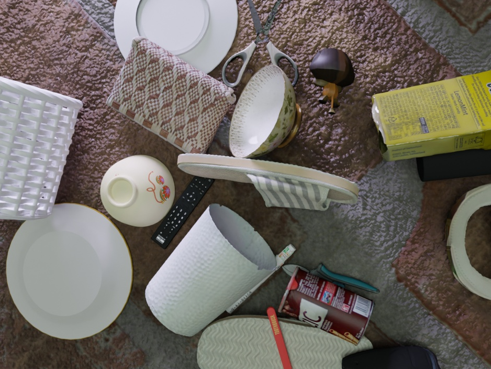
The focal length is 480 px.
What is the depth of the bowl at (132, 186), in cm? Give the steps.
Edge pixels: (99, 190), (175, 190)
Real span ~ 11.8 cm
Span in the image = 175 - 99 = 76 px
Distance = focal length * real span / span in the image = 480 * 11.8 / 76 = 74.5 cm
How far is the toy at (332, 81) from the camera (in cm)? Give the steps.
Edge pixels: (318, 51), (334, 113)
Real span ~ 9.4 cm
Span in the image = sqrt((334 - 318)**2 + (113 - 51)**2) = 64 px
Distance = focal length * real span / span in the image = 480 * 9.4 / 64 = 70.5 cm
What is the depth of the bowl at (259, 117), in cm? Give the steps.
Edge pixels: (276, 65), (245, 158)
Real span ~ 14.3 cm
Span in the image = sqrt((276 - 245)**2 + (158 - 65)**2) = 98 px
Distance = focal length * real span / span in the image = 480 * 14.3 / 98 = 70.0 cm
